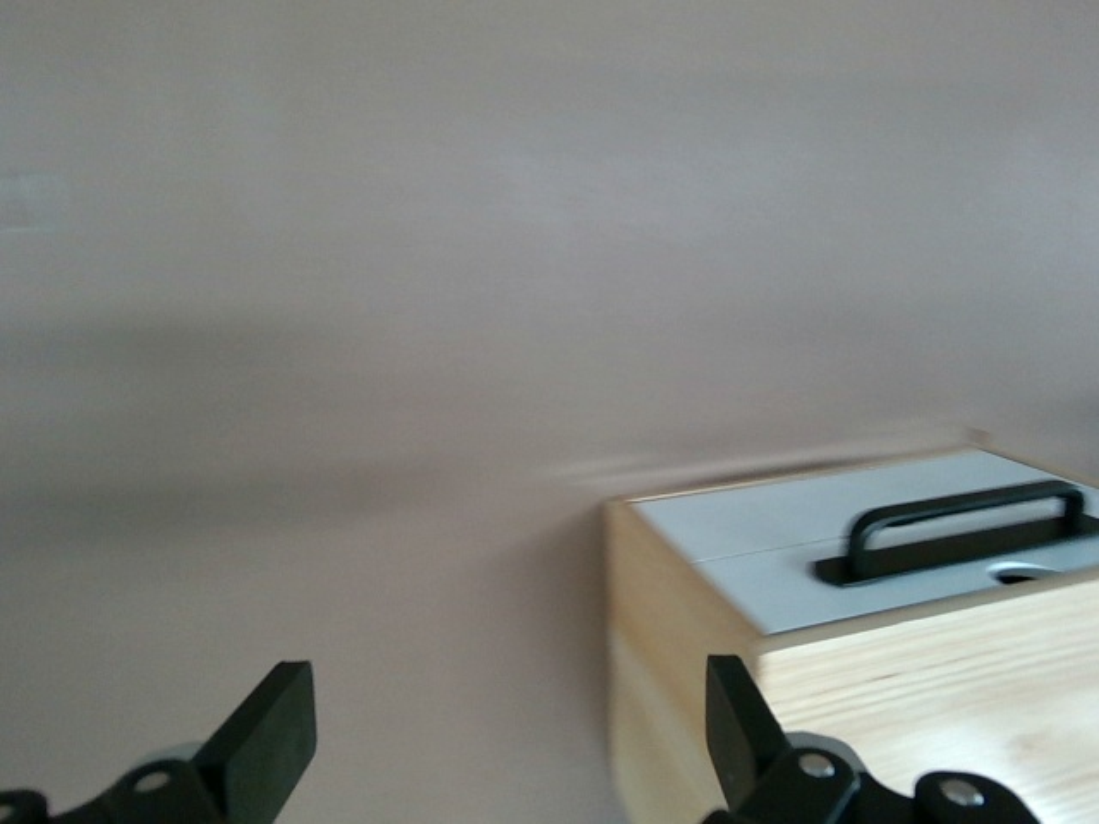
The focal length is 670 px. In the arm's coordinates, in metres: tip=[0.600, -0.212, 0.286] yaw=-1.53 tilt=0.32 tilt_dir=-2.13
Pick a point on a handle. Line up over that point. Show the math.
Handle: pixel (962, 529)
Where the gripper would land: (421, 406)
Error right in the image ≈ 0.301 m
Error up in the image ≈ -0.069 m
Image right, in the arm's axes = (cos(yaw), sin(yaw)) = (cos(-1.53), sin(-1.53)) = (0.041, -0.999)
Image up, in the arm's axes = (-sin(yaw), cos(yaw)) = (0.999, 0.041)
Move = error right × image right + error up × image up = 0.301 × (0.041, -0.999) + (-0.069) × (0.999, 0.041) = (-0.057, -0.304) m
Goal = tip + move = (0.600, -0.212) + (-0.057, -0.304) = (0.543, -0.516) m
Length of the move = √((-0.057)² + (-0.304)²) = 0.309 m
Lined up already (within 0.02 m)? 0.309 ≥ 0.02, so no
